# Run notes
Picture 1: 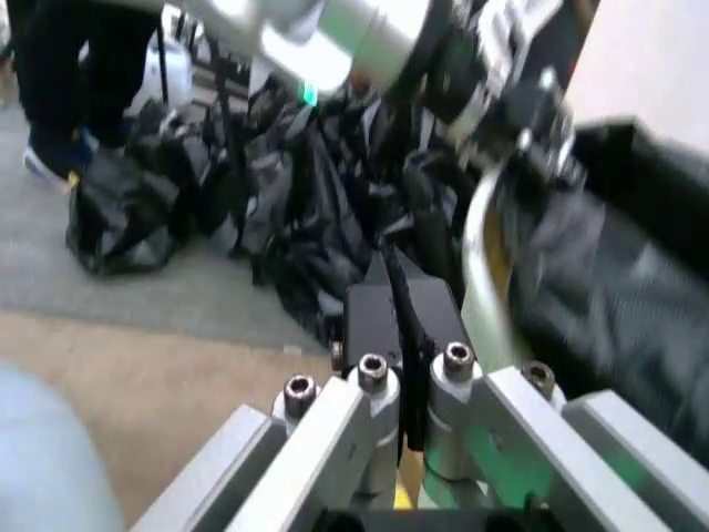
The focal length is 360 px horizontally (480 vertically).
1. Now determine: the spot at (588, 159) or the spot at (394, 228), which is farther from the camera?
spot at (394, 228)
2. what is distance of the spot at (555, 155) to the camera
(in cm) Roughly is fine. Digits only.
26
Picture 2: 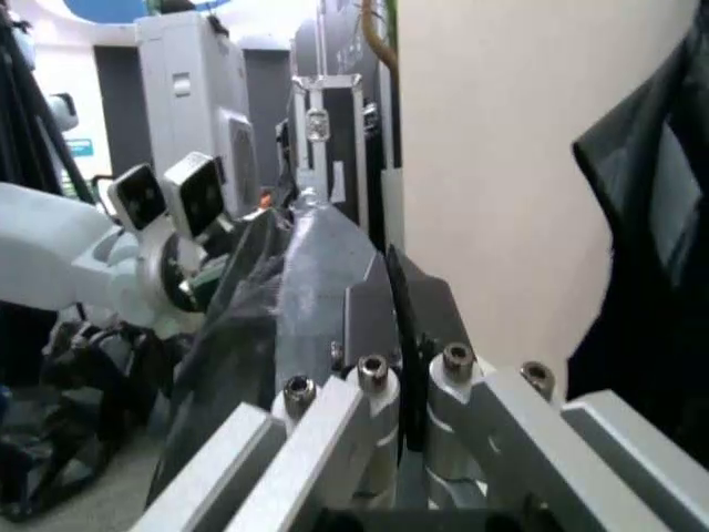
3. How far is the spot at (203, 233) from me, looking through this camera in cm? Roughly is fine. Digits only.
32
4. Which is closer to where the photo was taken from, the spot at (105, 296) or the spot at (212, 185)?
spot at (212, 185)
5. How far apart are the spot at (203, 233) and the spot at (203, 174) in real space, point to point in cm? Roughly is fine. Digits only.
4
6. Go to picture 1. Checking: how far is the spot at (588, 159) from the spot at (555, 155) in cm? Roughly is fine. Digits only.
4
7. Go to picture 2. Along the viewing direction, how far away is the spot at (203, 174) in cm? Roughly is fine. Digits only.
31
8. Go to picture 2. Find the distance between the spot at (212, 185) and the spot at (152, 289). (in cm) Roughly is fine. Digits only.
13
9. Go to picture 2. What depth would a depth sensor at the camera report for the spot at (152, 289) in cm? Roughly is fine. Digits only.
39
